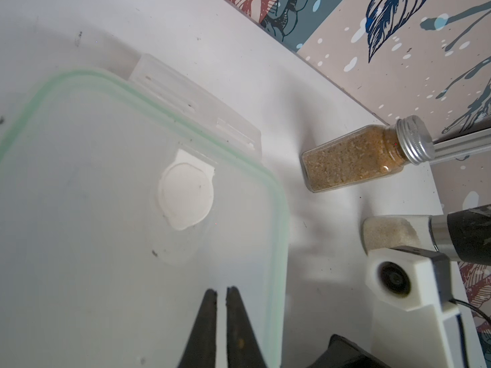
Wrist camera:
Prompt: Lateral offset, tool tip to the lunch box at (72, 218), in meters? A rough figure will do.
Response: 0.09m to the left

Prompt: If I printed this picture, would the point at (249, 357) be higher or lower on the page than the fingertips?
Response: lower

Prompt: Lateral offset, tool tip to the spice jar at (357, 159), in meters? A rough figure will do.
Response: 0.14m to the right

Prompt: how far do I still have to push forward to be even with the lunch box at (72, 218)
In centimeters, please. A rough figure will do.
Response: 5cm

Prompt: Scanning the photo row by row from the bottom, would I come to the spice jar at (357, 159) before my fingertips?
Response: no

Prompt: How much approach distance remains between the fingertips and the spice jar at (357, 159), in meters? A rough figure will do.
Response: 0.15m

